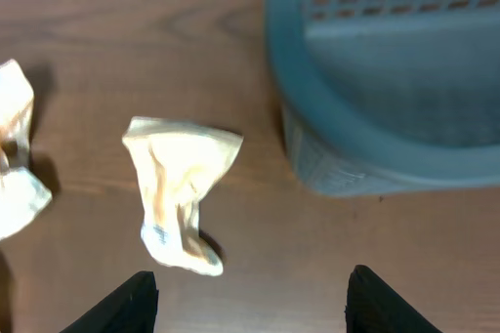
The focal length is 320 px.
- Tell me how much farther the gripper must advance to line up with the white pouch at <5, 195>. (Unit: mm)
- 239 mm.
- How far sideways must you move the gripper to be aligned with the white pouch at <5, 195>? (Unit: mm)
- 256 mm to the left.
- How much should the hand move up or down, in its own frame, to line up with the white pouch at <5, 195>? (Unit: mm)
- 104 mm down.
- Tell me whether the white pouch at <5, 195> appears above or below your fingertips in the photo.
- Above.
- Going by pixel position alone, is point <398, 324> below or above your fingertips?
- Below.
